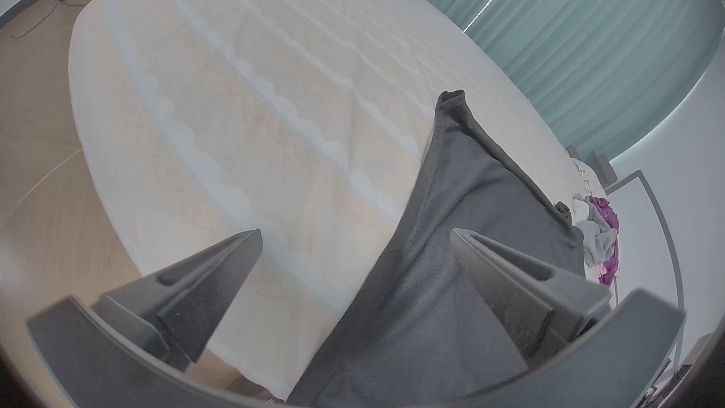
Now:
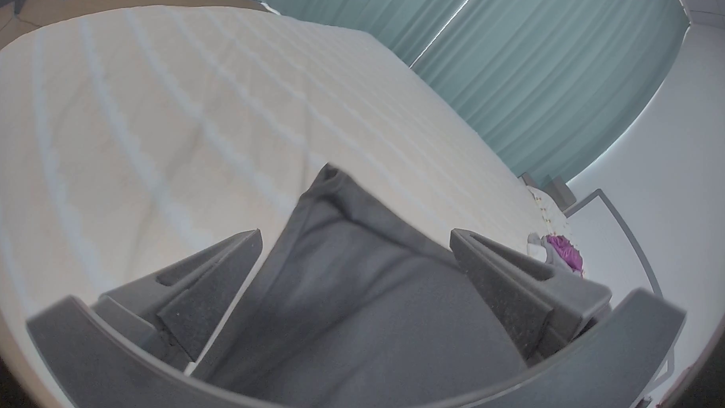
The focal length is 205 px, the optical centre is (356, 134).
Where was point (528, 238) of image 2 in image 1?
[573, 195]
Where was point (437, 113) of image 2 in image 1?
[496, 76]
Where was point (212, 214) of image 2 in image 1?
[388, 111]
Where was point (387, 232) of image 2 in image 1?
[486, 145]
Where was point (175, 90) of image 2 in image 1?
[325, 29]
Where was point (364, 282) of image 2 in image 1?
[482, 171]
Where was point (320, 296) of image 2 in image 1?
[463, 171]
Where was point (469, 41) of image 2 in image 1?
[522, 9]
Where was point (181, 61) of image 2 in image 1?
[317, 10]
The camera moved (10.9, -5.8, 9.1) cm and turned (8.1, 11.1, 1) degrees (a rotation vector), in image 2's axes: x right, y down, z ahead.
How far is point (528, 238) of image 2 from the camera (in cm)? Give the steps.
Match in image 1: (573, 195)
Lens distortion: too large to triangulate
Depth ≈ 54.0 cm
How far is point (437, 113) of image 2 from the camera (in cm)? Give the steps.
Match in image 1: (496, 76)
Lens distortion: too large to triangulate
Depth ≈ 79.7 cm
